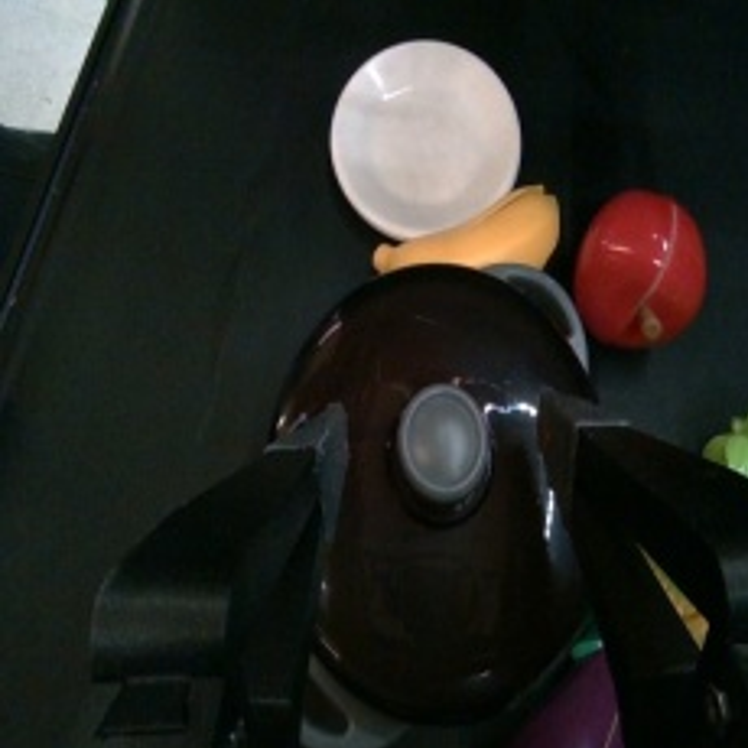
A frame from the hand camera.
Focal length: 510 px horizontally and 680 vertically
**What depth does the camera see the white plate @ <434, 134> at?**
28 centimetres.

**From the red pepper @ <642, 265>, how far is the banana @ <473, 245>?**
7 centimetres.

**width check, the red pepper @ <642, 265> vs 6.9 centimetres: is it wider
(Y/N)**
N.

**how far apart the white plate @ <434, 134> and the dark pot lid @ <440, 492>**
19 centimetres.

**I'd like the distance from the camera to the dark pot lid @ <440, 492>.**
13 centimetres.

